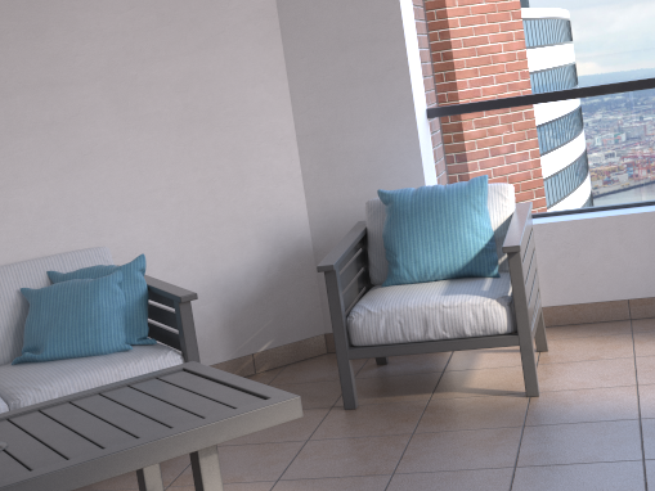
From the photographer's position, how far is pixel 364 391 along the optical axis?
15.9 feet

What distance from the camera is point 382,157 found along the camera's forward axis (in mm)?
5357

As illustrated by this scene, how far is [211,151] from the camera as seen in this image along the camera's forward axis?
17.1ft

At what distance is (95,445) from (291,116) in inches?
108

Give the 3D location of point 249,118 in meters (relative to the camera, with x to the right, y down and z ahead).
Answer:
(-0.37, -0.59, 5.31)

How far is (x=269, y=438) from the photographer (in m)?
4.38

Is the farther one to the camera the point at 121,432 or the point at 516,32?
the point at 516,32

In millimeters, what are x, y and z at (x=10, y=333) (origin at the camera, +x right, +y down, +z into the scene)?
(-1235, 342, 4480)

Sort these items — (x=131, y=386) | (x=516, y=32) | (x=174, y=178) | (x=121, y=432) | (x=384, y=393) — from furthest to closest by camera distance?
(x=516, y=32), (x=174, y=178), (x=384, y=393), (x=131, y=386), (x=121, y=432)

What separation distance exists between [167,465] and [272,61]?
2.04 m

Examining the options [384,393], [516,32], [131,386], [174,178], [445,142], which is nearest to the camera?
[131,386]

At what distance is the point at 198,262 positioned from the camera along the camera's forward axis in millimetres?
5213

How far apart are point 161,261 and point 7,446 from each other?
2092 millimetres

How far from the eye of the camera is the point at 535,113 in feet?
18.0

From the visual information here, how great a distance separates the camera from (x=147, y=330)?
175 inches

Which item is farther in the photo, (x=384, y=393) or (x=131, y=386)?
(x=384, y=393)

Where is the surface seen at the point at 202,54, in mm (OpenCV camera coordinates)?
(-570, -873, 5169)

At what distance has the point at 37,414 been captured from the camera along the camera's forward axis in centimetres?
337

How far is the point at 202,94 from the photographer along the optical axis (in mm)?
5177

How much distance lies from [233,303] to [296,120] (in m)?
0.92

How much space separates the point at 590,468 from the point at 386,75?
2313 millimetres

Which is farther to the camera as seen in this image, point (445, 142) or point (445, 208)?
point (445, 142)

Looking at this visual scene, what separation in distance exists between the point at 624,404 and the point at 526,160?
1701 millimetres
